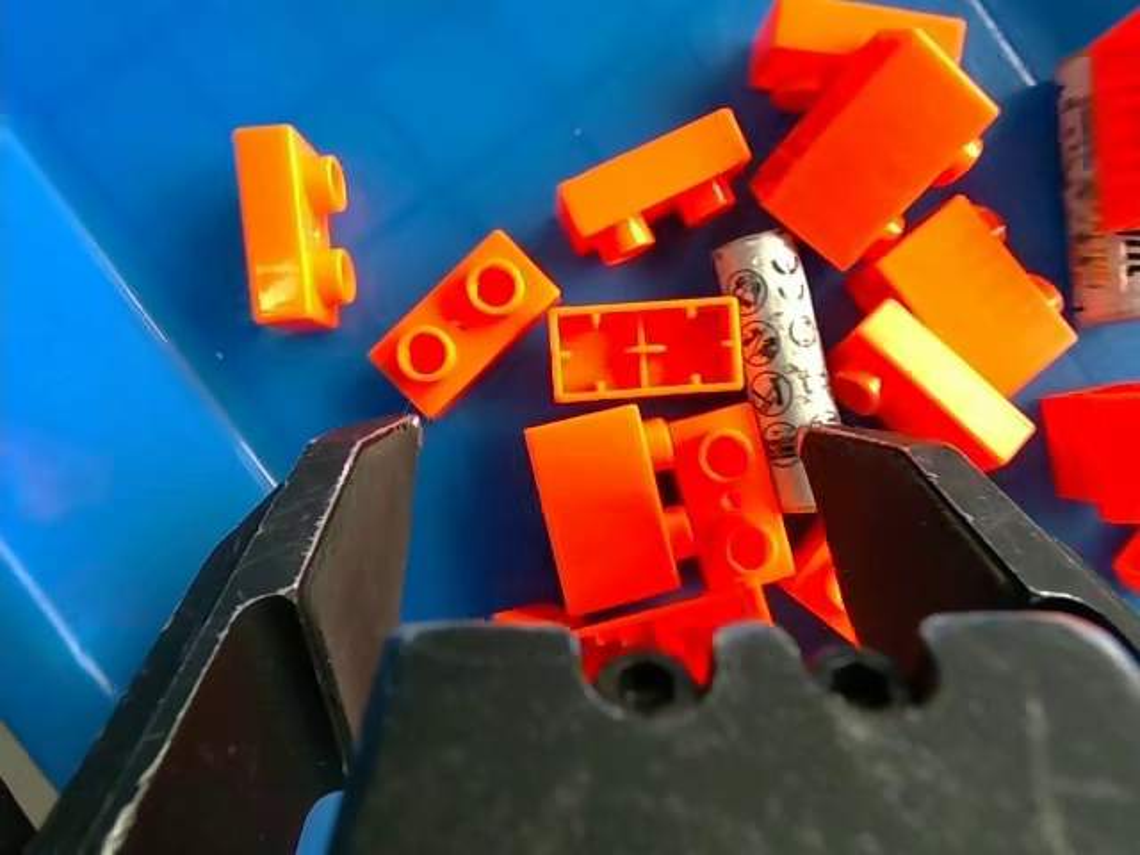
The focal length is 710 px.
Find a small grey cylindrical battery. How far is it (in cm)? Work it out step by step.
Pixel: (757, 266)
Edges: (746, 382), (824, 362)
Size in pixels = √((824 − 746)² + (382 − 362)²) = 81 px
Physical size ≈ 1.3 cm
Depth = focal length × physical size ÷ size in pixels = 710 × 1.3 ÷ 81 = 11.4 cm
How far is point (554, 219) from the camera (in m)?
0.13
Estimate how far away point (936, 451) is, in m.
0.08
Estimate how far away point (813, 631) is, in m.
0.13
